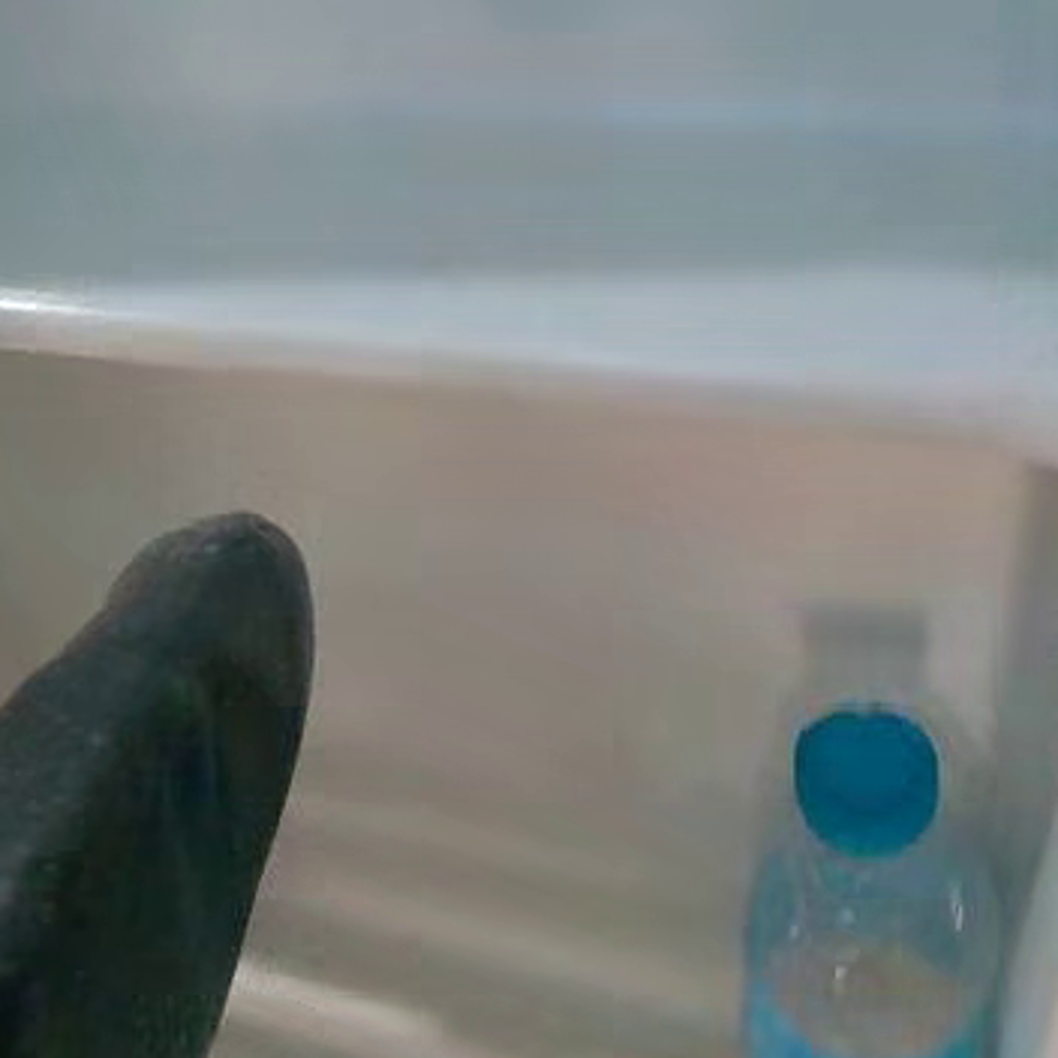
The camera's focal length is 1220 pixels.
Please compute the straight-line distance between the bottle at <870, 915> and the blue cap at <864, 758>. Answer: 35 mm.
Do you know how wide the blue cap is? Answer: 29 mm.
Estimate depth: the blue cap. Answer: 251 mm.
